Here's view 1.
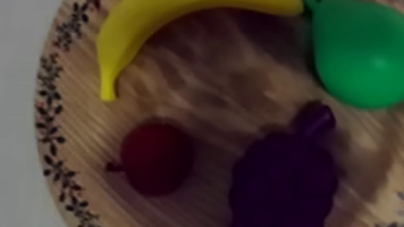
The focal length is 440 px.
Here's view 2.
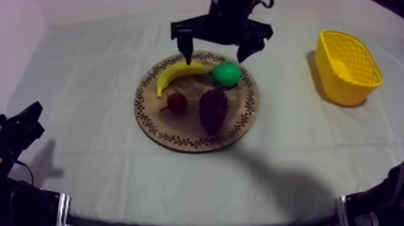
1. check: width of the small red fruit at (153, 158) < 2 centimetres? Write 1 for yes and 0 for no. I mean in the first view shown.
0
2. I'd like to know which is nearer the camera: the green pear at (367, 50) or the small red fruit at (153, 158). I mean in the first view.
the green pear
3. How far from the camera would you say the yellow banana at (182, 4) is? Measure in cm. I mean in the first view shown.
about 25 centimetres
